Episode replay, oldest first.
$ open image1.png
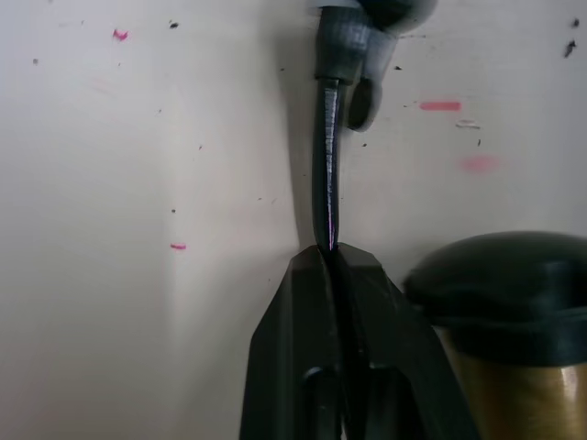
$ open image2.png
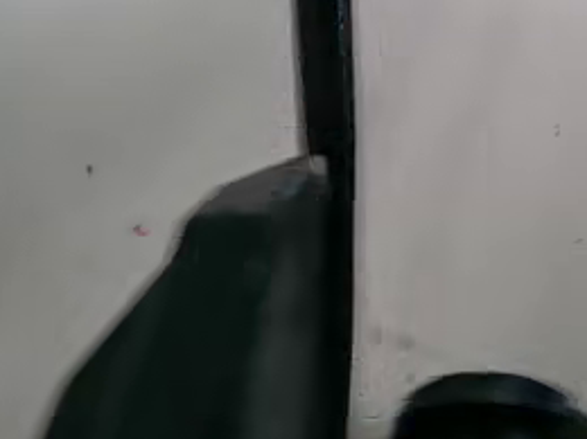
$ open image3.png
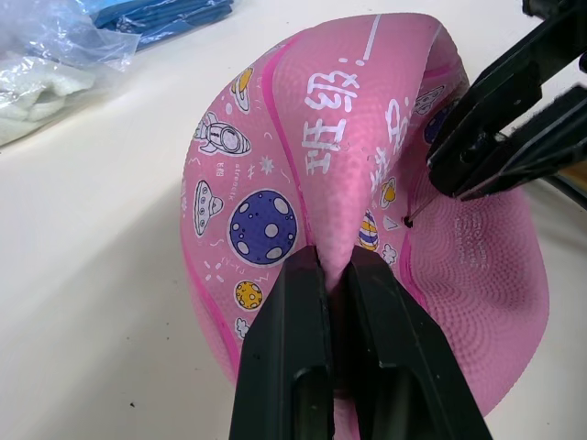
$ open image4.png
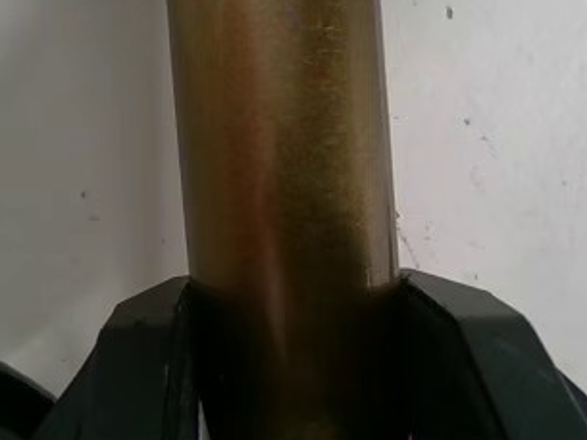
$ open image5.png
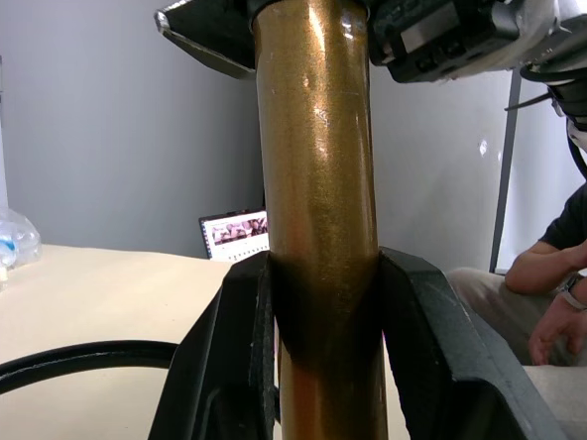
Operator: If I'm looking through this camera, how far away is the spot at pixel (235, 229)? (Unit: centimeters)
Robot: The spot at pixel (235, 229) has a depth from the camera of 90.9 centimetres.
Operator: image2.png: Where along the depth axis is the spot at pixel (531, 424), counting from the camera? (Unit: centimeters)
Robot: The spot at pixel (531, 424) is at a depth of 19.3 centimetres.
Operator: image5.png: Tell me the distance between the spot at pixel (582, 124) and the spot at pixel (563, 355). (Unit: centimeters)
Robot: The spot at pixel (582, 124) and the spot at pixel (563, 355) sit about 73.6 centimetres from each other.
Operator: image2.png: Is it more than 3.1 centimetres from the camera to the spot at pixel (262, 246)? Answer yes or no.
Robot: yes
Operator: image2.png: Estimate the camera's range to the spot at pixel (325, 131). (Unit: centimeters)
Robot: Seen from the camera, the spot at pixel (325, 131) lies at a depth of 10.9 centimetres.
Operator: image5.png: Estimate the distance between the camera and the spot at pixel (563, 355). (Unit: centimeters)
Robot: In camera coordinates, the spot at pixel (563, 355) has a depth of 79.7 centimetres.
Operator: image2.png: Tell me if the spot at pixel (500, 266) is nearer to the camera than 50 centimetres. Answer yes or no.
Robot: yes
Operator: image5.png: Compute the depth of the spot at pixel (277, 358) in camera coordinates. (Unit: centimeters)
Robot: The spot at pixel (277, 358) is at a depth of 9.5 centimetres.
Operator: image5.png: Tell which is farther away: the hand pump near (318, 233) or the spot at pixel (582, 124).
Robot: Given the hand pump near (318, 233) and the spot at pixel (582, 124), the farther one from the lens is the spot at pixel (582, 124).
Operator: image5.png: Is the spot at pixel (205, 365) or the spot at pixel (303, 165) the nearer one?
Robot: Looking at the spot at pixel (205, 365) and the spot at pixel (303, 165), the camera sits closer to the spot at pixel (205, 365).
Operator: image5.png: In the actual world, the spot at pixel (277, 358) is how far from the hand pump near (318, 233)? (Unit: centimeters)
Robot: A string stretched from the spot at pixel (277, 358) to the hand pump near (318, 233) would measure 3.4 centimetres.
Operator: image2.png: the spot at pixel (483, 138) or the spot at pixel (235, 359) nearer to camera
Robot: Looking at the spot at pixel (483, 138) and the spot at pixel (235, 359), the camera sits closer to the spot at pixel (235, 359).
